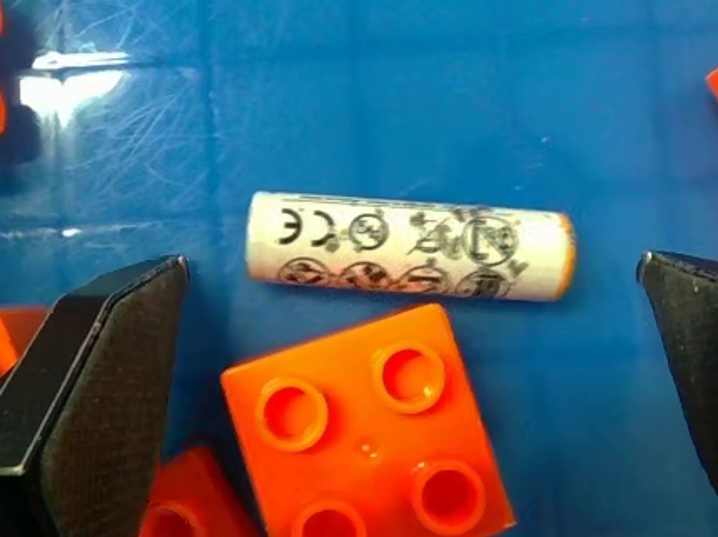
- From this vantage point, how far off is pixel (x=75, y=346) in cm? Round it. Number only.
= 7
- What's the depth of pixel (x=239, y=85) in this frame in cm? Round it. Number only.
= 11
- Range to pixel (x=344, y=281) in cm? Round it. Number only.
= 11
- the depth at pixel (x=495, y=361) in cm? Round it. Number only.
= 11
- From this vantage point, how far off is pixel (x=189, y=219) in cm? Round it. Number only.
= 11
